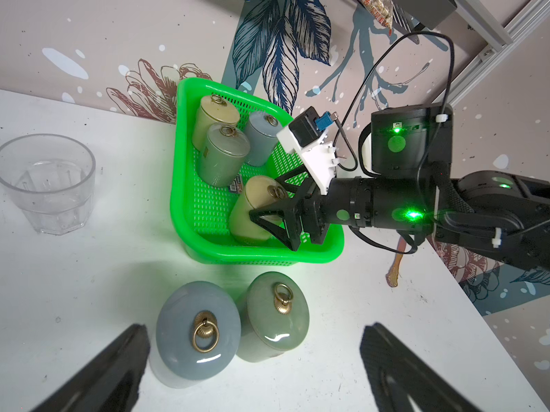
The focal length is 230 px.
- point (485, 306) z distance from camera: 67.2 cm
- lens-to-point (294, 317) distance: 25.9 cm
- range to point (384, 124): 23.5 cm
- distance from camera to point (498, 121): 65.8 cm
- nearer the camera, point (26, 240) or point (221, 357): Point (221, 357)
